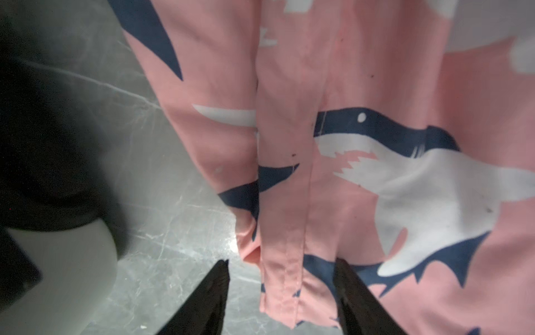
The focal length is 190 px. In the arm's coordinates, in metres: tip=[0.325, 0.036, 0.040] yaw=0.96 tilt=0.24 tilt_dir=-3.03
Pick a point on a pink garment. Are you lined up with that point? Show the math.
Pink garment: pixel (289, 144)
Going straight down, the gripper lands at: (277, 269)
Offset right in the picture ≈ 0.005 m
Offset up in the picture ≈ 0.059 m
Picture right, in the arm's axes = (cos(yaw), sin(yaw)) = (cos(0.96), sin(0.96)) = (0.574, 0.819)
Picture up, in the arm's axes = (-sin(yaw), cos(yaw)) = (-0.819, 0.574)
Move = offset right · picture right + offset up · picture up = 0.005 · (0.574, 0.819) + 0.059 · (-0.819, 0.574) = (-0.045, 0.038) m
Goal = tip + move = (0.325, 0.036) + (-0.045, 0.038) = (0.280, 0.074) m
Length of the move = √((-0.045)² + 0.038²) = 0.059 m
Lined up (within 0.02 m)? 0.059 ≥ 0.02, so no
